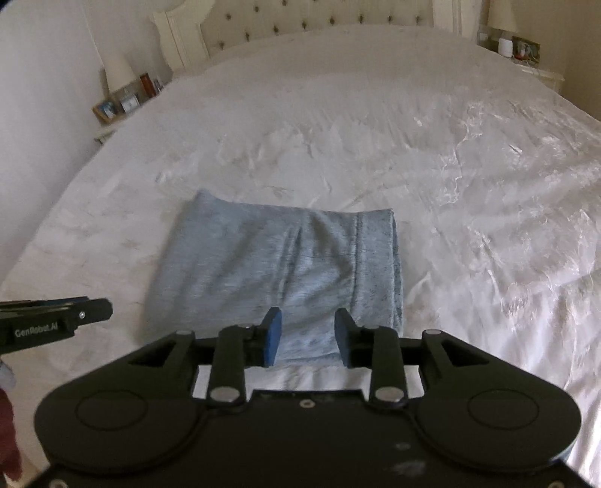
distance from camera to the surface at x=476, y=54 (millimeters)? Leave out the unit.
769
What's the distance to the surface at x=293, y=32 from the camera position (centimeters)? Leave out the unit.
122.4
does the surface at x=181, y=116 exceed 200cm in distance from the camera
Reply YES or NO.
NO.
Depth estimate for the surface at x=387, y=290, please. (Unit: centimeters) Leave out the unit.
30.2
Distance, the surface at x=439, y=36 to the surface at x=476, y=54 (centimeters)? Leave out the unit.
30.1
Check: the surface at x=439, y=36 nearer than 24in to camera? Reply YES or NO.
NO.
